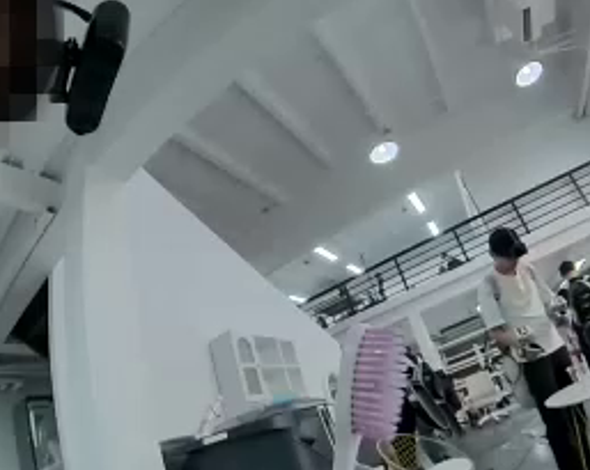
What's the range from the camera to pixel (412, 306) (m)?
approximately 5.87 metres
What's the range from the camera to pixel (519, 448) (m)?
approximately 2.43 metres
What's the range from the camera to pixel (581, 253) (m)?
approximately 5.13 metres
What's the range from the camera to pixel (304, 58) (m)?
approximately 5.28 metres
What's the range from the camera to pixel (210, 95) (m)?
approximately 1.52 metres
What's the range from the camera to pixel (182, 85) (m)?
approximately 1.45 metres
